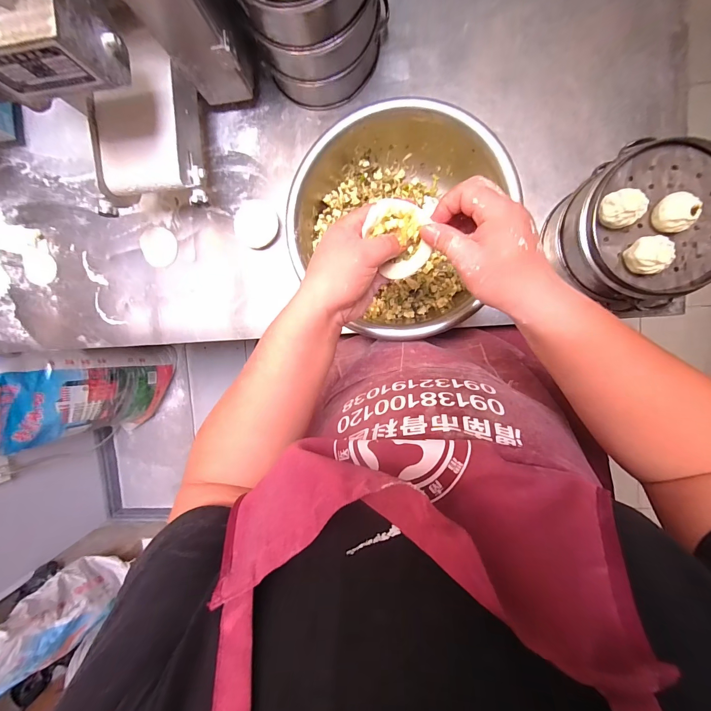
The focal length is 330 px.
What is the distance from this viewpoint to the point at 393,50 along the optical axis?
54.7 cm

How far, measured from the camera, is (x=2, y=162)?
0.632 m

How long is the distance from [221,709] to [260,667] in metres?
0.019

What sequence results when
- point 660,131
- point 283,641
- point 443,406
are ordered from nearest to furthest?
1. point 283,641
2. point 443,406
3. point 660,131

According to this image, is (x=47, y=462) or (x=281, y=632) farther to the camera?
(x=47, y=462)

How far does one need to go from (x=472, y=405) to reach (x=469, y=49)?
59.1cm

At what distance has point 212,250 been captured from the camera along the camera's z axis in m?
0.614

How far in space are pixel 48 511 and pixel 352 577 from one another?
5.464 ft

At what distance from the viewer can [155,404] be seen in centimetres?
141.7

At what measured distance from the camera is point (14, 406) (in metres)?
0.960

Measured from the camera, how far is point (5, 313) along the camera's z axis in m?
0.665

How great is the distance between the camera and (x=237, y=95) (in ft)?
1.785

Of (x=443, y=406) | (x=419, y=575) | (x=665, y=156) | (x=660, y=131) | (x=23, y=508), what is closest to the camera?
(x=419, y=575)

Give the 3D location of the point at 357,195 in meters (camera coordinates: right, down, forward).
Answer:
(0.004, -0.254, 0.520)

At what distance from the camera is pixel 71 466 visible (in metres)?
1.347

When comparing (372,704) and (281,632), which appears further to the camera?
(281,632)

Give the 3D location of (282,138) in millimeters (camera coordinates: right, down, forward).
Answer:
(-129, -383, 578)

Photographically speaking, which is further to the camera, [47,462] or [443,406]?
[47,462]

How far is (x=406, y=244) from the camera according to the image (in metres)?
0.314

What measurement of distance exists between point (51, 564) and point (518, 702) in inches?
67.58

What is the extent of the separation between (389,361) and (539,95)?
1.675ft

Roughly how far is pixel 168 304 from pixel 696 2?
2139 mm

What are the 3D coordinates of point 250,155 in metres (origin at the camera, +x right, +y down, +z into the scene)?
(-0.187, -0.358, 0.586)
